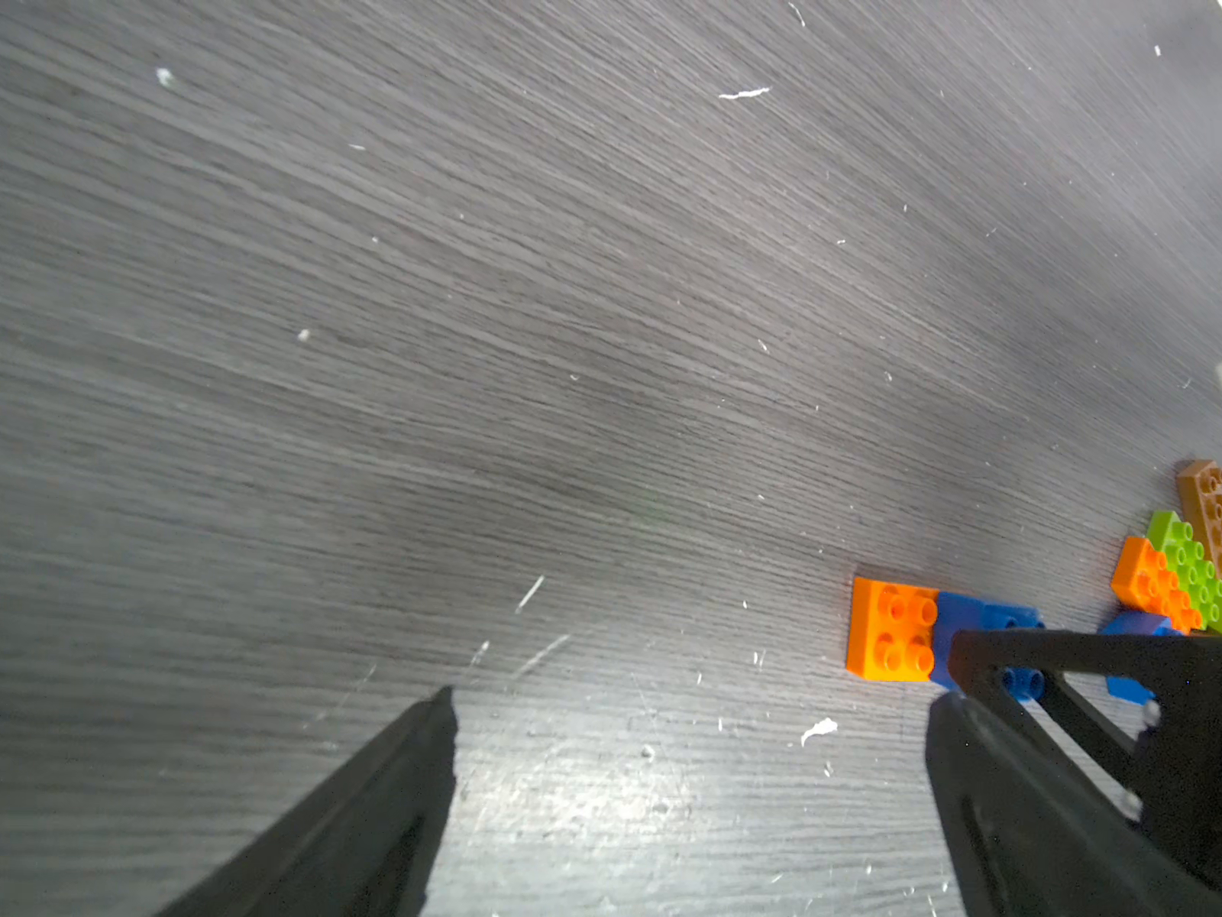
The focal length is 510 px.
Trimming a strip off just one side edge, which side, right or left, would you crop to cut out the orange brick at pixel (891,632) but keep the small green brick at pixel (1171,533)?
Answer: left
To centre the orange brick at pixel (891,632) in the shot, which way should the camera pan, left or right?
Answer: right
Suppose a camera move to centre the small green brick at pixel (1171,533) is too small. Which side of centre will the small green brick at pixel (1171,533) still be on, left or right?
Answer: right
